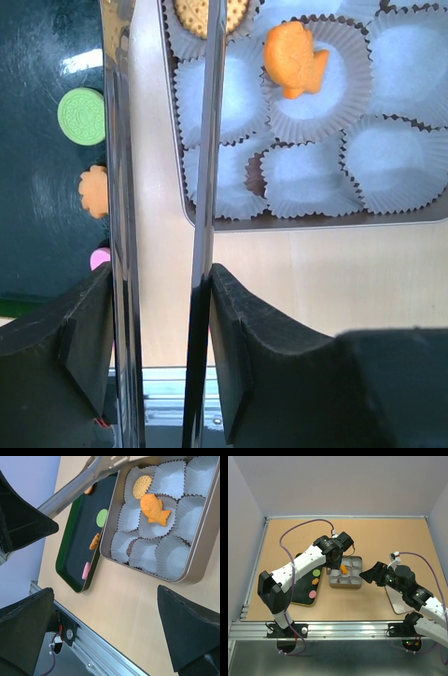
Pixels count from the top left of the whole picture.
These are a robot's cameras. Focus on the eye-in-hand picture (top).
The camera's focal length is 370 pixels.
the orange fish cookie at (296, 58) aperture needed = 3.3 centimetres.
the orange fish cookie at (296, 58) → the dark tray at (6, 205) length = 27.3 centimetres.
